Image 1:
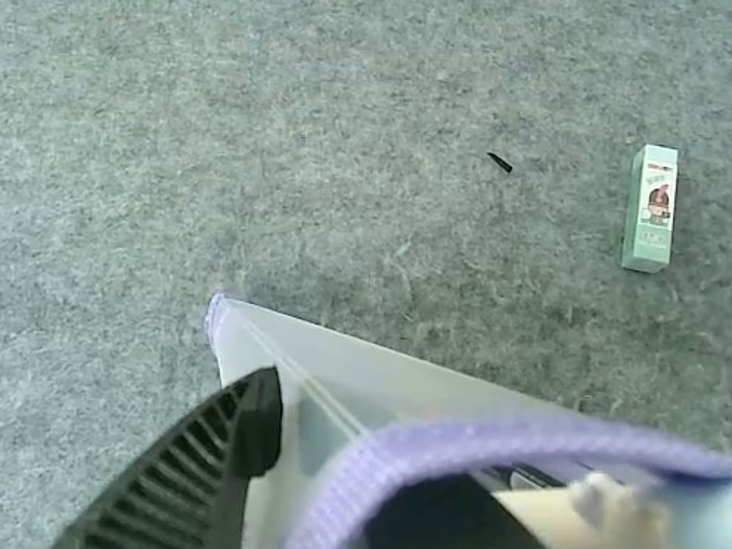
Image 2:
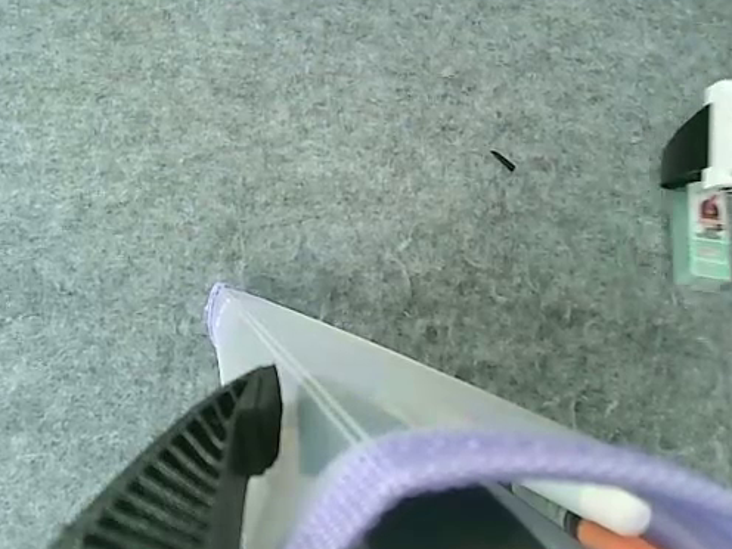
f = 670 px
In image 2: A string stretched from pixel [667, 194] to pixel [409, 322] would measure 0.124 m.
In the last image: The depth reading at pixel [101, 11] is 0.262 m.
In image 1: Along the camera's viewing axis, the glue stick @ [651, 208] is 0.286 m out.
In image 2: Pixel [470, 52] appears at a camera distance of 0.281 m.
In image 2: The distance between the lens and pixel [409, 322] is 0.275 m.
